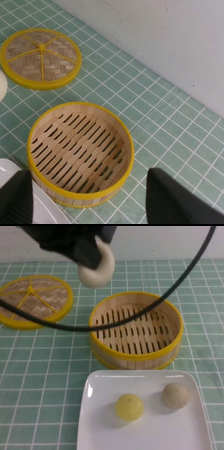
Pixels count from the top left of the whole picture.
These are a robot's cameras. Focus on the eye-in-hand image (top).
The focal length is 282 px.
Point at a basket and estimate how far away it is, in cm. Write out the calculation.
Location: (80, 152)
Endpoints: (44, 113), (116, 193)
Span in pixels = √((116 − 44)² + (193 − 113)²) = 108 px
Actual span ≈ 22.8 cm
Distance from the camera = focal length × actual span / span in pixels = 282 × 22.8 / 108 = 59.5 cm
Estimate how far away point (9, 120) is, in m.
0.672
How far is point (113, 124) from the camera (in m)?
0.651
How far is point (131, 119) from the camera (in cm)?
71.3
